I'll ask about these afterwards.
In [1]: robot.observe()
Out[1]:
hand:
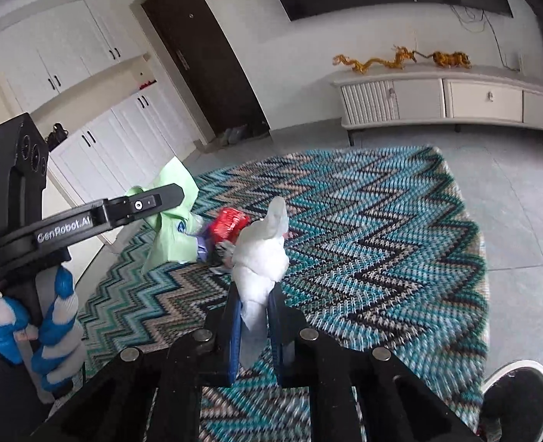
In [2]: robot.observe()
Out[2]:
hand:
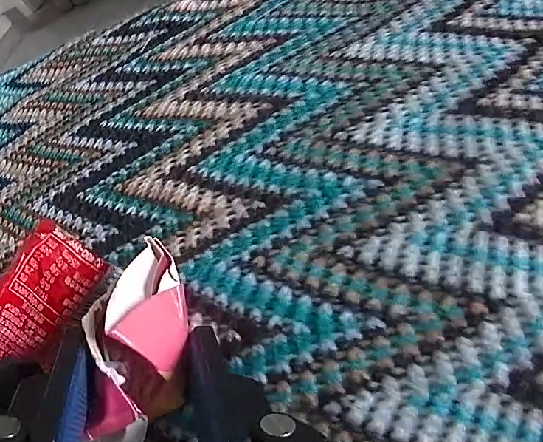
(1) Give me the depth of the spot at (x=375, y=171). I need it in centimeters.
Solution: 13.7 centimetres
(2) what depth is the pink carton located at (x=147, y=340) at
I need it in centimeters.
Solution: 10.1 centimetres
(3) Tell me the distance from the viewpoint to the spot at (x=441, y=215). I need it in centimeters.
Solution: 12.1 centimetres
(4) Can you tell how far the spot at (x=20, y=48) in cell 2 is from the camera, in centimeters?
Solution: 171.0 centimetres
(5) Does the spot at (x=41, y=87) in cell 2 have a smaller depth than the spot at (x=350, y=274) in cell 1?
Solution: no
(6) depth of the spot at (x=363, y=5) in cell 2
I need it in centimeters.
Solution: 18.2 centimetres
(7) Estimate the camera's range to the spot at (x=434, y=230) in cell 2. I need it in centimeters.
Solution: 12.0 centimetres
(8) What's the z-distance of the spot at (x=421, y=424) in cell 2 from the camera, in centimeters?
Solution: 9.4 centimetres
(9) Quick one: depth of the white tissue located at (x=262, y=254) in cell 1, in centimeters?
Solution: 11.4 centimetres
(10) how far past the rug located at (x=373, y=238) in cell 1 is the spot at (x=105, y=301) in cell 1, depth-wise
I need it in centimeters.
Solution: 9.5 centimetres
